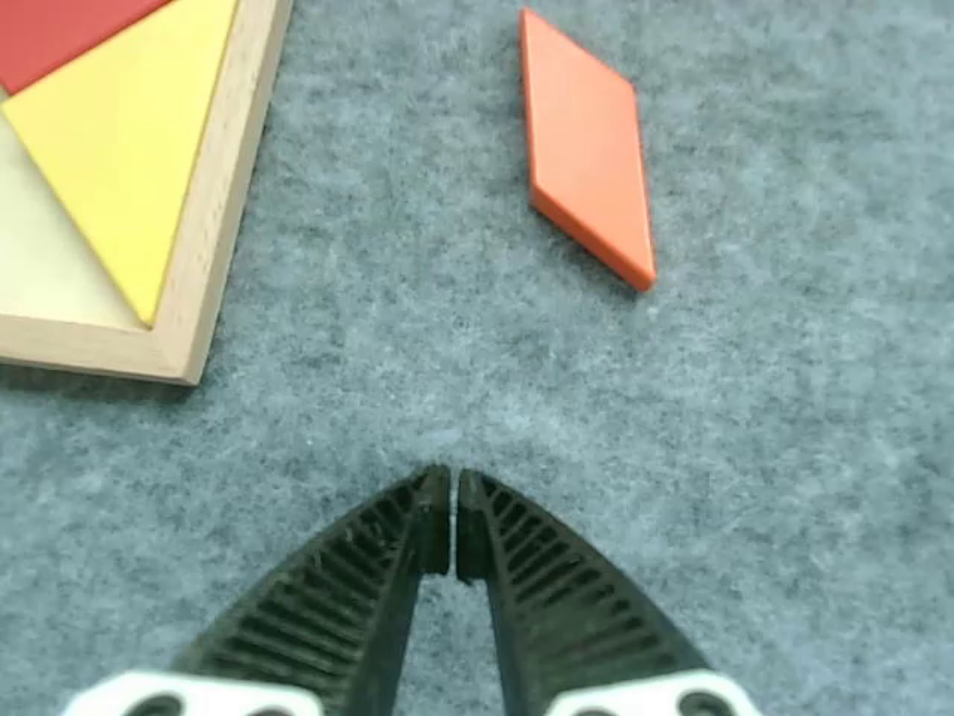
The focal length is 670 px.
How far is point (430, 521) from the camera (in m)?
0.112
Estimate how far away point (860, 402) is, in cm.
14.5
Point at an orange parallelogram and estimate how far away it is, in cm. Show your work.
Position in the image: (589, 145)
Edge pixels: (529, 155), (641, 143)
Size in pixels = √((641 - 529)² + (155 - 143)²) = 113 px
True size ≈ 2.6 cm
Distance = focal length × true size / size in pixels = 670 × 2.6 / 113 = 15.4 cm
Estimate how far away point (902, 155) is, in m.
0.161
